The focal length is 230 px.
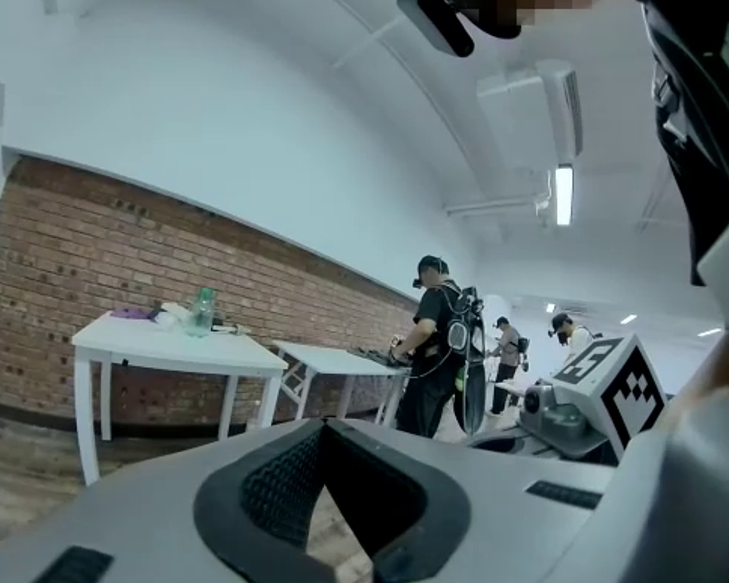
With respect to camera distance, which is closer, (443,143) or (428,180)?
(443,143)

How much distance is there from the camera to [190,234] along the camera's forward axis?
3.366 feet

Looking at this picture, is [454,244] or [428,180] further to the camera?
[454,244]

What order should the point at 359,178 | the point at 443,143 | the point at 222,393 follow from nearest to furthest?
the point at 222,393, the point at 359,178, the point at 443,143

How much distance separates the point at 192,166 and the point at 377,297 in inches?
72.24

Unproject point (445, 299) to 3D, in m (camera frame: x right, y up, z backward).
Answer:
(0.473, -0.041, -1.341)

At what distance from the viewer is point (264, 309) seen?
139.7 cm

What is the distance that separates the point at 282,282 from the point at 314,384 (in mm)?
892

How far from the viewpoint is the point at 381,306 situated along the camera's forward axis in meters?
2.328

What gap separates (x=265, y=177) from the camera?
48.38 inches

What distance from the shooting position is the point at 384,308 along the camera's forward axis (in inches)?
93.07

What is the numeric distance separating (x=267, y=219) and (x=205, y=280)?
1.713 ft

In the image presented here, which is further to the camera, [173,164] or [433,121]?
[433,121]

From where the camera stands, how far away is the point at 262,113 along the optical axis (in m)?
1.161

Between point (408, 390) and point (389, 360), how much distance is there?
269 millimetres

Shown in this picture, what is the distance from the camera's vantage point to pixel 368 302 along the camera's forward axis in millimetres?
2163

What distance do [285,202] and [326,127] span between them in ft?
2.475

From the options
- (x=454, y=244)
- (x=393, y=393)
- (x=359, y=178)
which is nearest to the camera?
(x=393, y=393)

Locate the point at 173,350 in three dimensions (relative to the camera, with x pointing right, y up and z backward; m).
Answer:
(-0.653, -0.199, -0.601)

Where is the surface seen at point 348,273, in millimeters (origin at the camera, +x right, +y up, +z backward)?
(-133, 156, -1951)

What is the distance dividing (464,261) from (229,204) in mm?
3538

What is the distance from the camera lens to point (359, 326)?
209.7cm

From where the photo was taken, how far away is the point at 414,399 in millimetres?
1363
